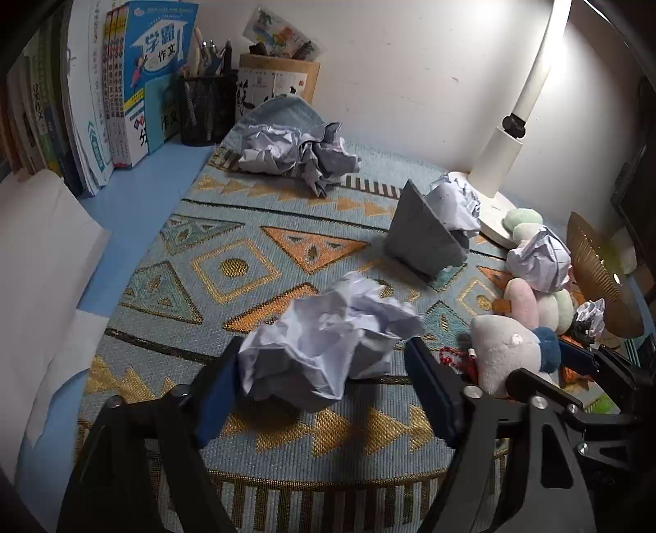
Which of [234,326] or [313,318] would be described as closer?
[313,318]

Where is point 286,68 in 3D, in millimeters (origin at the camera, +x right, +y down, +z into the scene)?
(-40, -212, 194)

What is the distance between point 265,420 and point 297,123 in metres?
0.287

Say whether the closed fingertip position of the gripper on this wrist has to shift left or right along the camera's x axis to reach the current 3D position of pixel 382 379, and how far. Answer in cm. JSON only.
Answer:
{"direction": "right", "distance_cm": 3.3}

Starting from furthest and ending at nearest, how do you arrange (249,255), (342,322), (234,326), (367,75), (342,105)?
(342,105)
(367,75)
(249,255)
(234,326)
(342,322)

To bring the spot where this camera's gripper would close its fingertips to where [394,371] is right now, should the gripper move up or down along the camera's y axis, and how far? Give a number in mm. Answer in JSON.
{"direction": "down", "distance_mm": 22}

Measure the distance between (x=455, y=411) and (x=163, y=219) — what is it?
22.4 cm

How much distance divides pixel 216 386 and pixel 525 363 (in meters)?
0.165

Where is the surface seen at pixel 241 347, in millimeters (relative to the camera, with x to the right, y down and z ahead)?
(-33, 29, 93)

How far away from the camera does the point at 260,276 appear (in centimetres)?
15.9

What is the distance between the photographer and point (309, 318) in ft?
0.341

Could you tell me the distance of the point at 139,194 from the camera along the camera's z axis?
19.1 centimetres

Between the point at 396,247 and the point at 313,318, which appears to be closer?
the point at 313,318

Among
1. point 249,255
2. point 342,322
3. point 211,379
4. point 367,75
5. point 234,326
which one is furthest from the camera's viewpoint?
point 367,75

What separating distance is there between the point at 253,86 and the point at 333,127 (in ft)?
0.374

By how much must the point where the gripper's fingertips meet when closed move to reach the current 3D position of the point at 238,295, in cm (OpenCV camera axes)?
(-5.2, -2.2, 1.6)

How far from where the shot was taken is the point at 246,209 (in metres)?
0.198

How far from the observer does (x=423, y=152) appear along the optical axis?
0.333 meters

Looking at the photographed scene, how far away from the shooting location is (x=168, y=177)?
0.214 metres

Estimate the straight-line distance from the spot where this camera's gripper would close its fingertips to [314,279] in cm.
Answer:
4.8

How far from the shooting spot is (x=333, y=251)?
0.187 m

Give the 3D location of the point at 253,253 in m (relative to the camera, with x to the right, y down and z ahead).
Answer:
(-0.049, -0.014, 0.170)

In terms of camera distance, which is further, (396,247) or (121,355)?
(396,247)

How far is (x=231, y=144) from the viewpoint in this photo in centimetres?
23.1

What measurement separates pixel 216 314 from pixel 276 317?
0.036 m

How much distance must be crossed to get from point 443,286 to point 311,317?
0.429ft

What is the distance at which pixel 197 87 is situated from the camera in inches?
8.17
